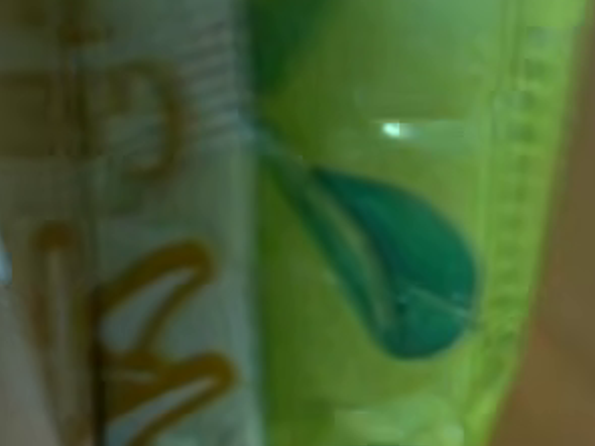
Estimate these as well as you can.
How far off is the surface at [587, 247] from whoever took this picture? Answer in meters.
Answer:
About 0.351 meters from the camera.
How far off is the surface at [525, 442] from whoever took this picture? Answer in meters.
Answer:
About 0.362 meters from the camera.
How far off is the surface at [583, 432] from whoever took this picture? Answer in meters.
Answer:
About 0.394 meters from the camera.
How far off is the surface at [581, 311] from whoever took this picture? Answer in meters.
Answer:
About 0.392 meters from the camera.
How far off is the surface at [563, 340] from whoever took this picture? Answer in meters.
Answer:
About 0.400 meters from the camera.
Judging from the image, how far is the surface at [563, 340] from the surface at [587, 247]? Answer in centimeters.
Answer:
approx 7.8 centimeters
